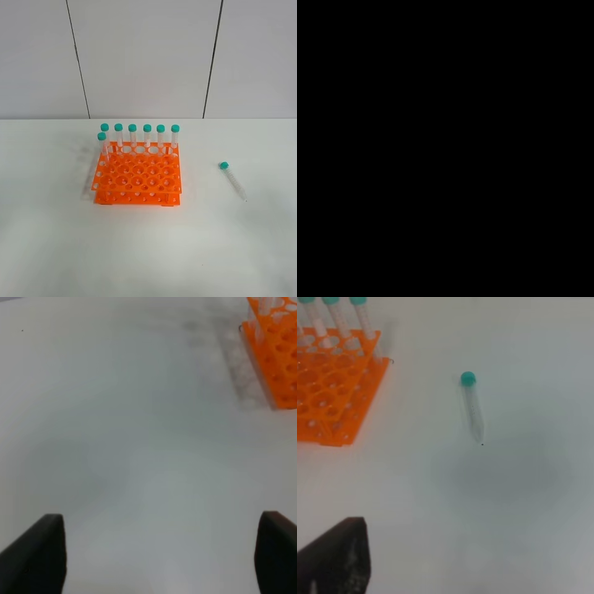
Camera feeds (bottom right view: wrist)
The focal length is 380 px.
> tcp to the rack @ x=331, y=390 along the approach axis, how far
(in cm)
36 centimetres
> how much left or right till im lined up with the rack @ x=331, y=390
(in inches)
7 inches left
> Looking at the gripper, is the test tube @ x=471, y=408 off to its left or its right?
left
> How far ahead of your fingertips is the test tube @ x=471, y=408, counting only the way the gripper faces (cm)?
39 centimetres
